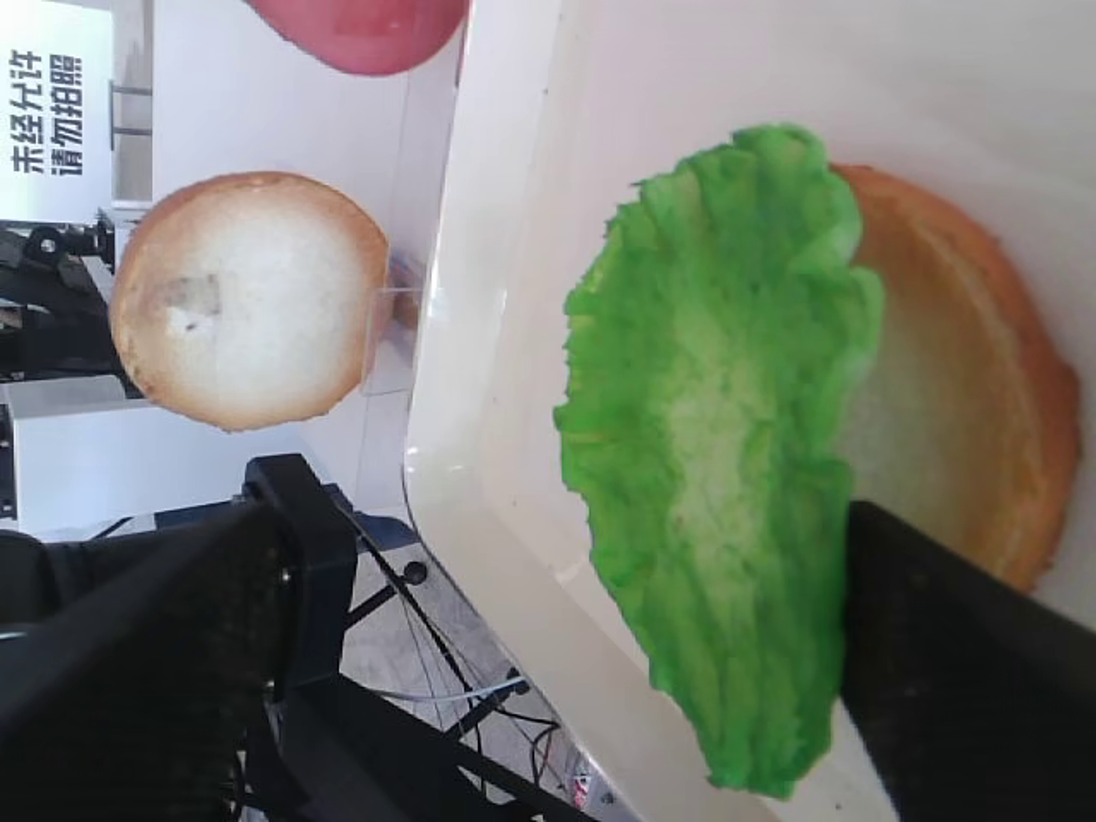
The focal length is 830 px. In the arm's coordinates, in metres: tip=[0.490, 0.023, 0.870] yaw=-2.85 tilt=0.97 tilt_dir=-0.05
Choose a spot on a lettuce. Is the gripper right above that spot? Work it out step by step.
Lettuce: at (725, 317)
Where the gripper would land: (624, 539)
Offset right in the image ≈ 0.013 m
Offset up in the image ≈ 0.035 m
Image right, in the arm's axes = (cos(yaw), sin(yaw)) = (cos(-2.85), sin(-2.85)) = (-0.958, -0.287)
Image up, in the arm's axes = (-sin(yaw), cos(yaw)) = (0.287, -0.958)
Move = offset right · image right + offset up · image up = 0.013 · (-0.958, -0.287) + 0.035 · (0.287, -0.958) = (-0.002, -0.037) m
Goal = tip + move = (0.490, 0.023) + (-0.002, -0.037) = (0.488, -0.014) m
Length of the move = √((-0.002)² + (-0.037)²) = 0.037 m
Lined up (within 0.02 m)? 0.037 ≥ 0.02, so no
